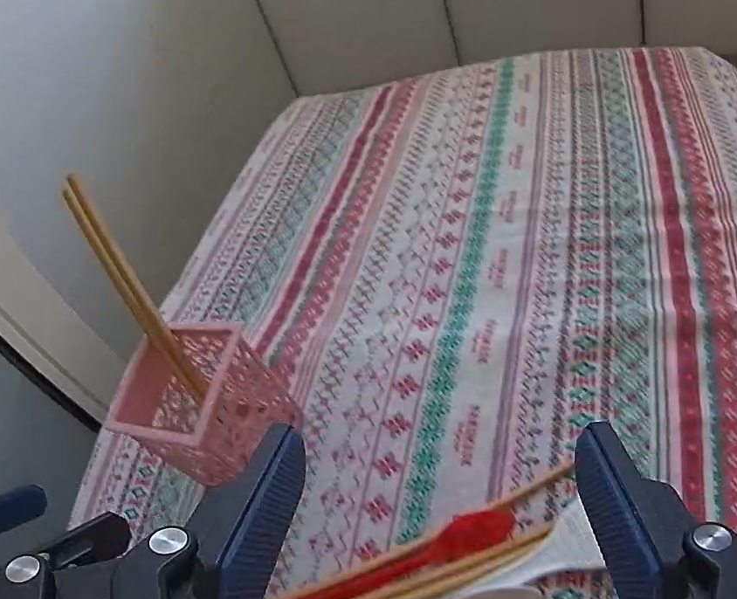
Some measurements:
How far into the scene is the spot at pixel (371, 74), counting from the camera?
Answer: ~116.0 cm
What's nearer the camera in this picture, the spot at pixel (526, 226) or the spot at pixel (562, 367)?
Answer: the spot at pixel (562, 367)
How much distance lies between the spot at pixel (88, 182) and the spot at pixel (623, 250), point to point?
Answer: ~67.8 cm
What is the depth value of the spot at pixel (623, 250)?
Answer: ~37.4 cm
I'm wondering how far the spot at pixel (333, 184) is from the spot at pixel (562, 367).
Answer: ~31.9 cm
